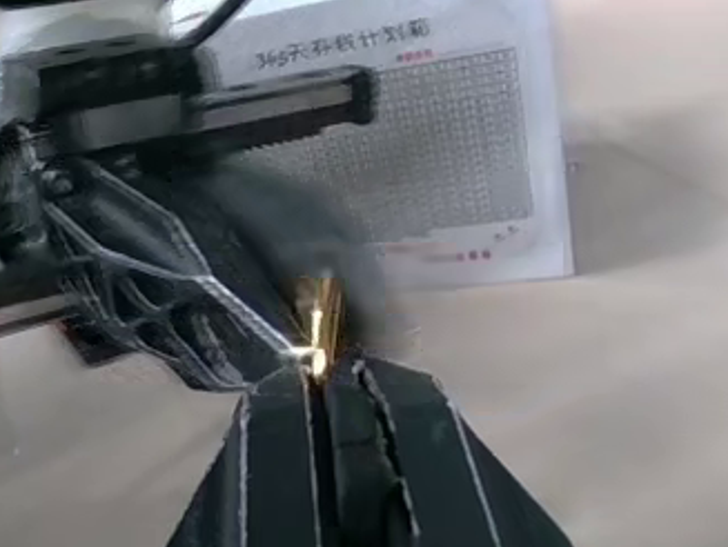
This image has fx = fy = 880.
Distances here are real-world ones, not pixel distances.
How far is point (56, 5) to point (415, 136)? Somewhere around 22.7 centimetres.
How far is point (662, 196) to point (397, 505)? Somewhere around 39.5 centimetres.
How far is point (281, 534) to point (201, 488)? Somewhere around 1.0 centimetres.
